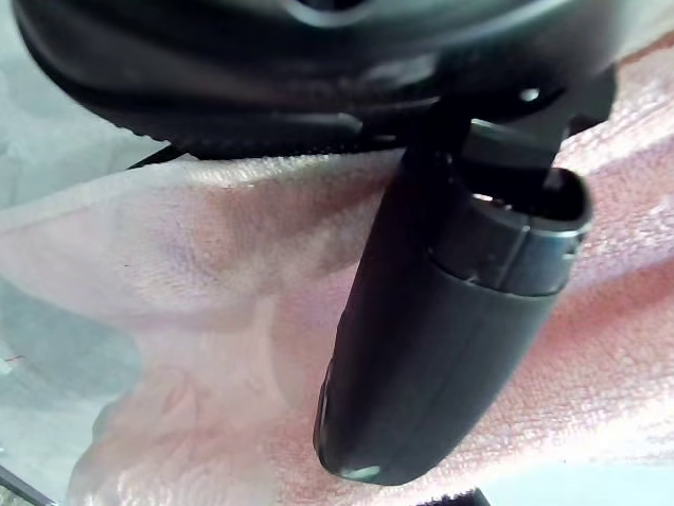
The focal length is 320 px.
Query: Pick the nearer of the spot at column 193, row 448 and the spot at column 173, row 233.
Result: the spot at column 173, row 233
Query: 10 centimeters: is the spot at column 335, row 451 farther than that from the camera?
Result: no
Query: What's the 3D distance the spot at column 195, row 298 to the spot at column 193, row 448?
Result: about 7.6 centimeters
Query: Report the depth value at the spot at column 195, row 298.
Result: about 12.4 centimeters
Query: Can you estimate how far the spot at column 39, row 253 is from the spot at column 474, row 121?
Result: about 16.1 centimeters
